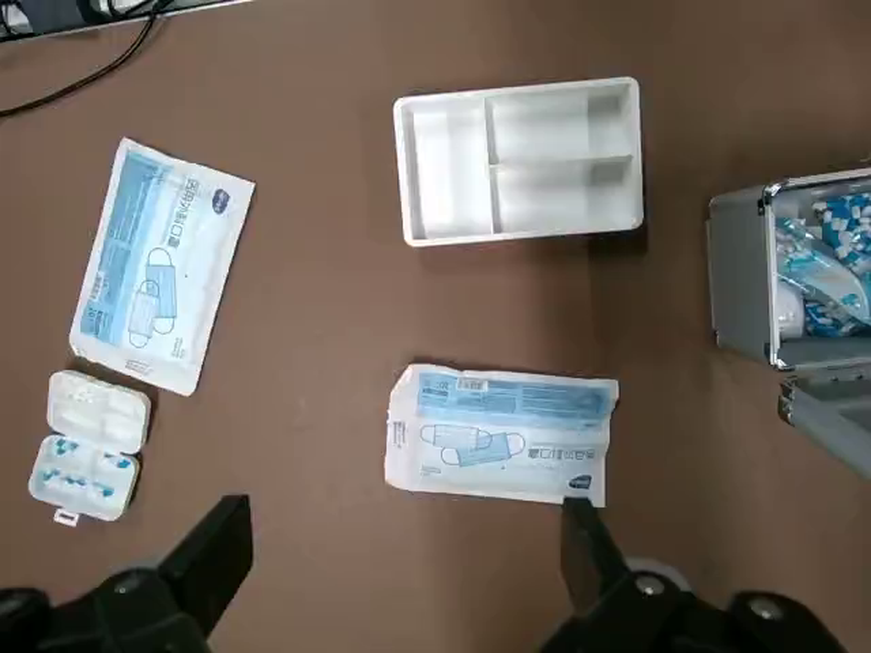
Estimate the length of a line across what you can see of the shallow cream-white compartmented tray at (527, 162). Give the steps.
True size: about 23.4 cm
Opposite edges: (400, 171), (640, 152)
Apparent size = sqrt((640 - 400)^2 + (171 - 152)^2) = 241 px
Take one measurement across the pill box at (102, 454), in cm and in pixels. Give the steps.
True size: about 11.1 cm
Opposite edges: (42, 442), (138, 462)
Apparent size = sqrt((138 - 42)^2 + (462 - 442)^2) = 98 px
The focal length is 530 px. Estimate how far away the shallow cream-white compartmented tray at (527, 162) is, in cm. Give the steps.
Distance = focal length * true size / apparent size = 530 * 23.4 / 241 = 51.5 cm
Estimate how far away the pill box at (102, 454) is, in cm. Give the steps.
Distance = focal length * true size / apparent size = 530 * 11.1 / 98 = 60.0 cm
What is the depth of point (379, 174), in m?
0.552
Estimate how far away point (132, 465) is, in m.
0.598
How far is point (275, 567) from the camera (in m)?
0.617
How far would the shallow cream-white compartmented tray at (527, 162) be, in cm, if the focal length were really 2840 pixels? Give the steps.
Distance = focal length * true size / apparent size = 2840 * 23.4 / 241 = 275.8 cm
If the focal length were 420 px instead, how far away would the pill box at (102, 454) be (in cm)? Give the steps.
Distance = focal length * true size / apparent size = 420 * 11.1 / 98 = 47.6 cm
